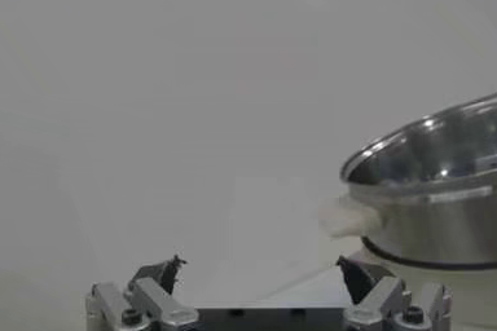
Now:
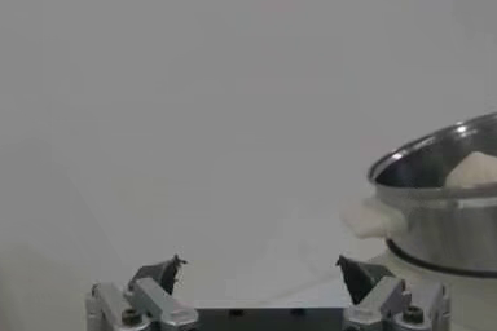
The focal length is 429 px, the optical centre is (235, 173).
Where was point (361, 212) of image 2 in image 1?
[335, 212]
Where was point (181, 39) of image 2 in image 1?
[146, 45]
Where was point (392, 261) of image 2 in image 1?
[371, 259]
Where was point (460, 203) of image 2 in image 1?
[431, 198]
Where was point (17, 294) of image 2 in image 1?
out of view
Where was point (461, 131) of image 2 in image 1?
[428, 125]
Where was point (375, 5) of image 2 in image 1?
[338, 5]
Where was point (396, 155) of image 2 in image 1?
[366, 153]
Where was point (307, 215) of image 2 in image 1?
[282, 216]
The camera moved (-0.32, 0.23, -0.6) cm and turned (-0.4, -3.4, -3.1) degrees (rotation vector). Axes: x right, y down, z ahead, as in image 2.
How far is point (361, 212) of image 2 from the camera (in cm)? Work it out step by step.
In image 1: (335, 212)
Lens distortion: small
With the camera's turn undone = (335, 212) rotated by (0.4, 3.4, 3.1) degrees = (360, 216)
Disparity in y = 216 - 212 = 4 px, too small to triangulate
Estimated depth ≈ 41.0 cm
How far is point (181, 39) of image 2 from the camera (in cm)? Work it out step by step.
In image 1: (146, 45)
Lens distortion: small
With the camera's turn undone = (146, 45) rotated by (0.4, 3.4, 3.1) degrees = (179, 39)
Disparity in x = 179 - 181 = -2 px, too small to triangulate
Estimated depth ≈ 64.6 cm
